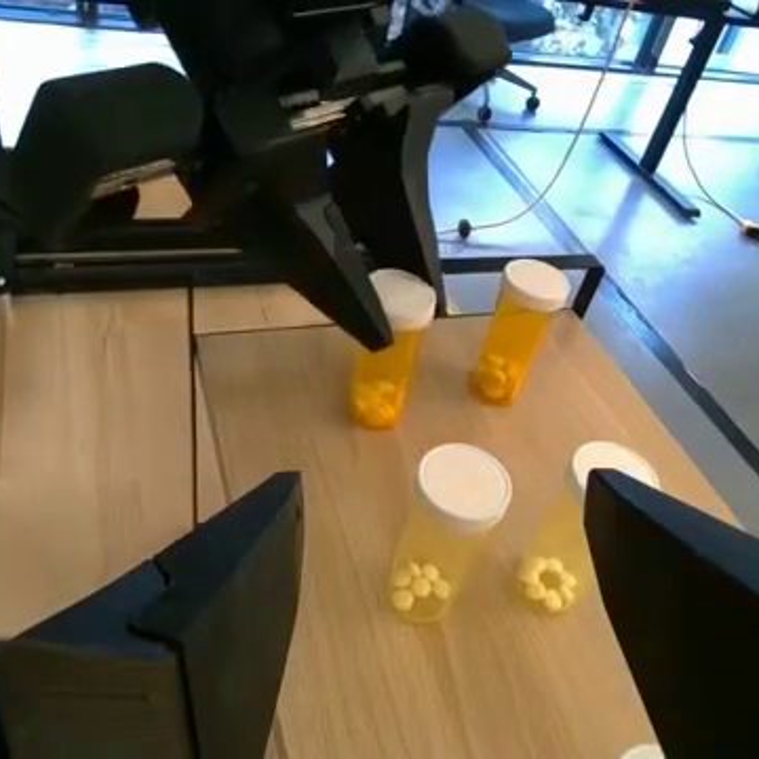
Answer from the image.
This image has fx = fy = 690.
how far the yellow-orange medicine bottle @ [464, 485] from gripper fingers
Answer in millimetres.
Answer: 75 mm
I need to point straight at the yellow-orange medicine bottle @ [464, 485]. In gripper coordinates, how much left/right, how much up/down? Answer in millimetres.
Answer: 9 mm right; 35 mm down
